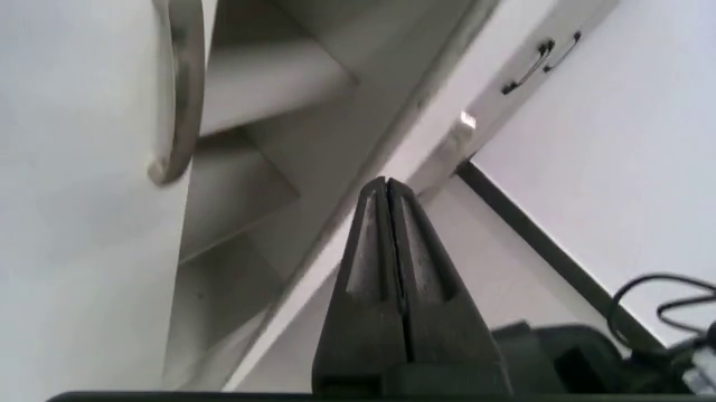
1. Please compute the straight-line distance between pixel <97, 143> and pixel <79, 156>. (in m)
0.008
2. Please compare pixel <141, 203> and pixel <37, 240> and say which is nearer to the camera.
pixel <37, 240>
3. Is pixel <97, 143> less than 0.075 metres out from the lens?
no
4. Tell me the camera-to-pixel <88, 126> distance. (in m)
0.141
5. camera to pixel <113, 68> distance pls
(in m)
0.138
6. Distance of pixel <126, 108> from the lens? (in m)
0.151
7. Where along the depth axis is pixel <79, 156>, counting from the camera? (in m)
0.145
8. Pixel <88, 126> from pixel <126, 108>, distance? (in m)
0.016
